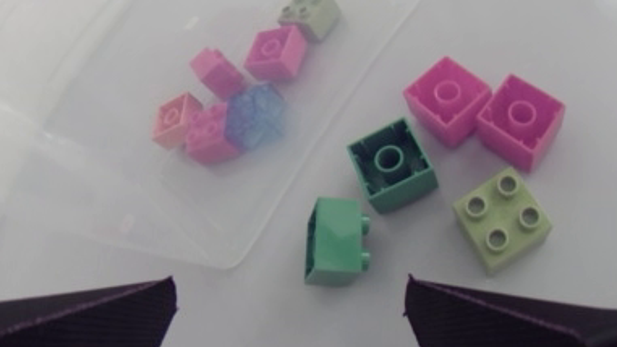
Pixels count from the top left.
Operator: Length of the straight line joining the point at (x=404, y=114) and the mint brick at (x=339, y=240)? In mm, please.
Robot: That's roughly 86 mm.
Operator: Is the point at (x=371, y=190) set back farther from the camera than the point at (x=404, y=114)? True or false?
Robot: false
Operator: What distance separates the mint brick at (x=339, y=240) from the camera? In mm, please.
Robot: Estimated at 144 mm.
Operator: what depth is the point at (x=327, y=124) at
In mm, please.
Robot: Looks like 212 mm.
Operator: Looking at this photo, what's the depth of the point at (x=491, y=242)? In mm, please.
Robot: The depth is 127 mm.
